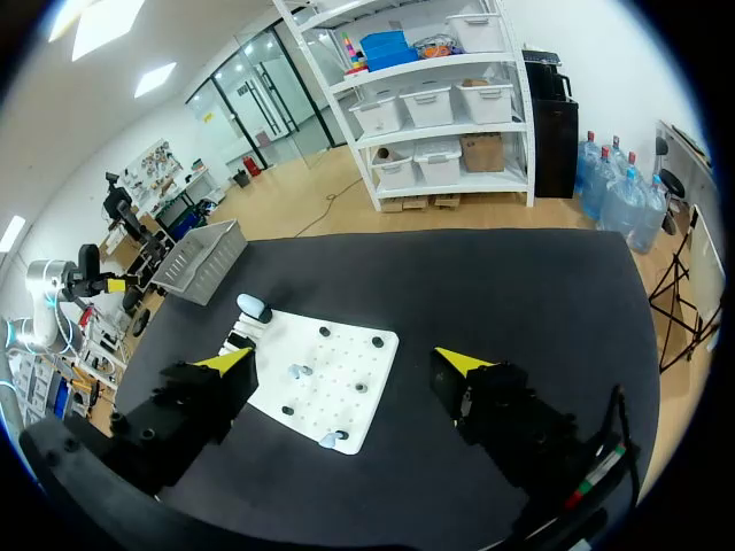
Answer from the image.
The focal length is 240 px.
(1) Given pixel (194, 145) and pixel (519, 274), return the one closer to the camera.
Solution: pixel (519, 274)
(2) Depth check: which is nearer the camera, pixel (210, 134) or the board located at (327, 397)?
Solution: board located at (327, 397)
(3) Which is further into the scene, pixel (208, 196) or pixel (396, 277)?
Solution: pixel (208, 196)
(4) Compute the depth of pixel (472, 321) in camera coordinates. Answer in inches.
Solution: 10.3
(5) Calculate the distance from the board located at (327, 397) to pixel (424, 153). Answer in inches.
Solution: 60.6
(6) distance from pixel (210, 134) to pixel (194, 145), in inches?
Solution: 15.5
